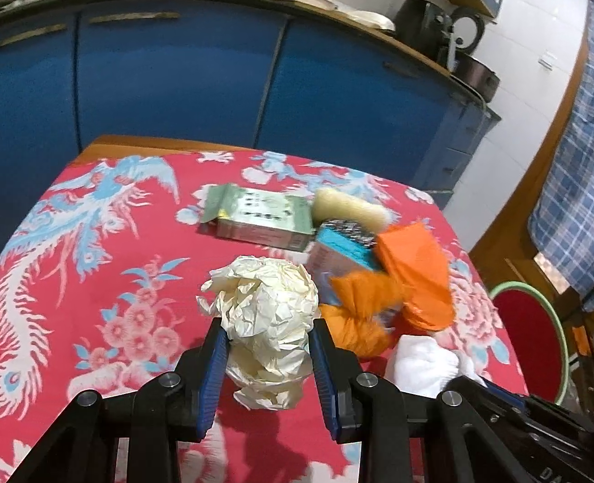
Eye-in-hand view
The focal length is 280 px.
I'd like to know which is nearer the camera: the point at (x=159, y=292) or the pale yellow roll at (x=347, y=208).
the point at (x=159, y=292)
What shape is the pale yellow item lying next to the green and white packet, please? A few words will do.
Roughly cylindrical, with rounded ends.
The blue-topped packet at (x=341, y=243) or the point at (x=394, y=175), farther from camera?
the point at (x=394, y=175)
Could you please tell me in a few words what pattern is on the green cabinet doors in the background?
The cabinet doors are plain blue.
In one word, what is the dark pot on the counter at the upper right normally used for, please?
Cooking
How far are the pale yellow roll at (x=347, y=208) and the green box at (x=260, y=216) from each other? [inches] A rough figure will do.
3 inches
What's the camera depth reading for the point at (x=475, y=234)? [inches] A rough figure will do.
53 inches
